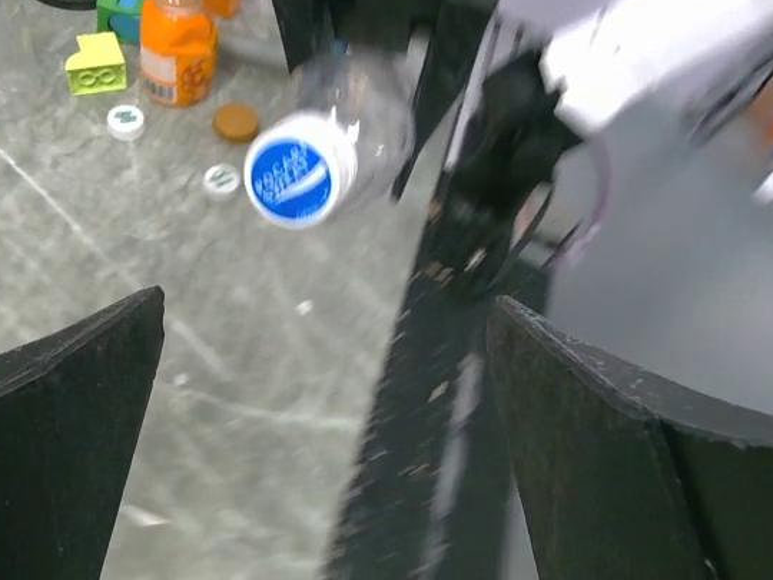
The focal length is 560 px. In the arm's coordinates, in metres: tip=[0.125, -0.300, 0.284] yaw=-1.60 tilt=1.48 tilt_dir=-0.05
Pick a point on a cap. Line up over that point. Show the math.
Cap: pixel (299, 163)
Spot straight below the gripper: (229, 489)
Error right in the image ≈ -0.011 m, ignoring height (the point only appears right of the landing spot because of the viewpoint)
Error up in the image ≈ 0.038 m
Image right, in the arm's axes = (cos(yaw), sin(yaw)) = (cos(-1.60), sin(-1.60)) = (-0.029, -1.000)
Image up, in the arm's axes = (-sin(yaw), cos(yaw)) = (1.000, -0.029)
Move = error right × image right + error up × image up = -0.011 × (-0.029, -1.000) + 0.038 × (1.000, -0.029) = (0.038, 0.010) m
New position = tip + move = (0.125, -0.300) + (0.038, 0.010) = (0.163, -0.290) m
Distance to move = √(0.038² + 0.010²) = 0.039 m
Already lined up (within 0.02 m)? 0.039 ≥ 0.02, so no
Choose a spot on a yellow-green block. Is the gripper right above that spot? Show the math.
Yellow-green block: pixel (96, 70)
Spot straight below the gripper: (229, 489)
Error right in the image ≈ -0.159 m
Error up in the image ≈ 0.316 m
Image right, in the arm's axes = (cos(yaw), sin(yaw)) = (cos(-1.60), sin(-1.60)) = (-0.029, -1.000)
Image up, in the arm's axes = (-sin(yaw), cos(yaw)) = (1.000, -0.029)
Move = error right × image right + error up × image up = -0.159 × (-0.029, -1.000) + 0.316 × (1.000, -0.029) = (0.321, 0.150) m
New position = tip + move = (0.125, -0.300) + (0.321, 0.150) = (0.446, -0.150) m
Distance to move = √(0.321² + 0.150²) = 0.354 m
Lined up (within 0.02 m)? 0.354 ≥ 0.02, so no
